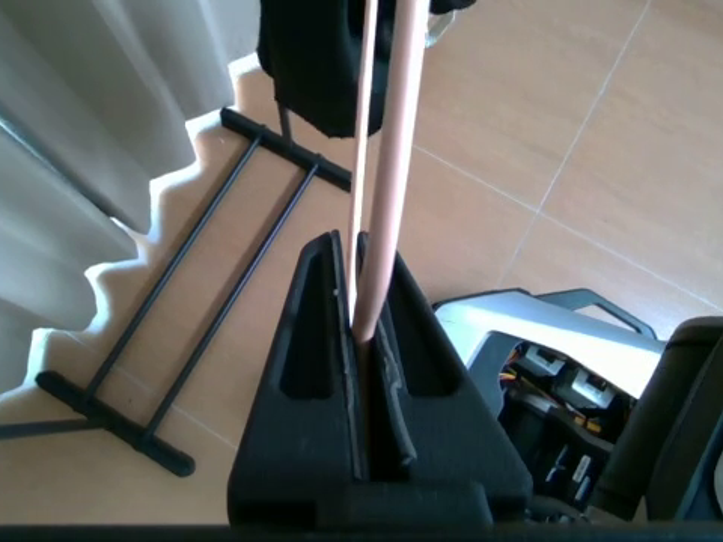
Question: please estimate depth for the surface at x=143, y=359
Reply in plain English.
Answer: Depth: 41.0 inches.

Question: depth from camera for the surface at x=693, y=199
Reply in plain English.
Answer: I'd estimate 47.6 inches.

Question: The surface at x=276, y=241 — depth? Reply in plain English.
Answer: 44.5 inches or so.

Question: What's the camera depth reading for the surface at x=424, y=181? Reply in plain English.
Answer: Maybe 47.0 inches.

